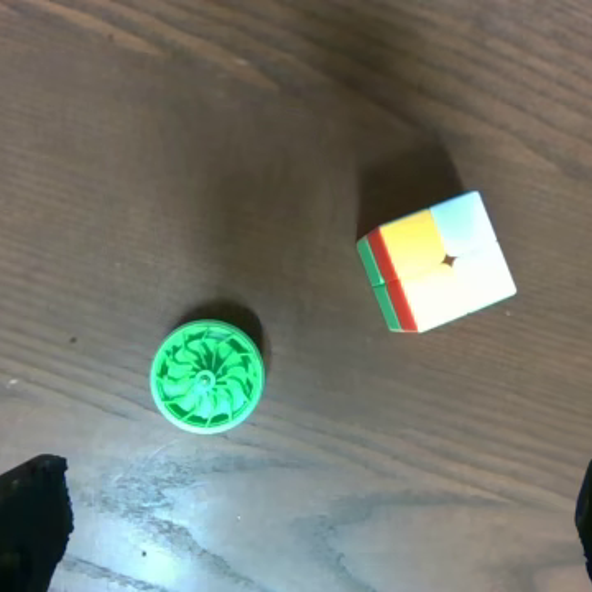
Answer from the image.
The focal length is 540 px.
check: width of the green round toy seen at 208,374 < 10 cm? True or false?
True
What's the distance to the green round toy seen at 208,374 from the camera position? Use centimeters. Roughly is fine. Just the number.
24
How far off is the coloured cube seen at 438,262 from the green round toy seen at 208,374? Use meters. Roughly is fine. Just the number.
0.11
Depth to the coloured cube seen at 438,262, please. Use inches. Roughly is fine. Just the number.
9
